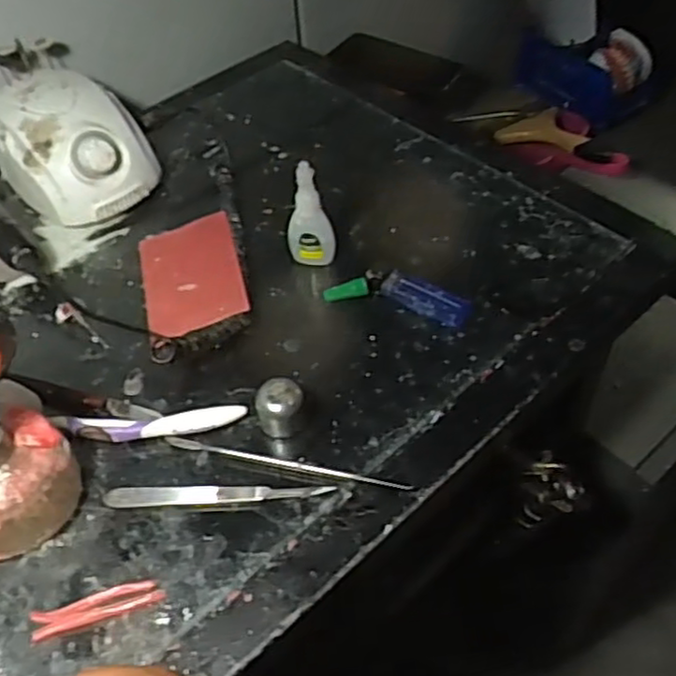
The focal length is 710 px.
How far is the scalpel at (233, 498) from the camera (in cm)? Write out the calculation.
Endpoints: (102, 497), (337, 489)
Physical span ≈ 14.5 cm
Apparent span = √((337 − 102)² + (497 − 489)²) = 235 px
Depth = focal length × physical span ÷ apparent span = 710 × 14.5 ÷ 235 = 43.8 cm
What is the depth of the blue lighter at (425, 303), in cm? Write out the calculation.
Endpoints: (383, 280), (466, 318)
Physical span ≈ 6.8 cm
Apparent span = √((466 − 383)² + (318 − 280)²) = 91 px
Depth = focal length × physical span ÷ apparent span = 710 × 6.8 ÷ 91 = 53.1 cm
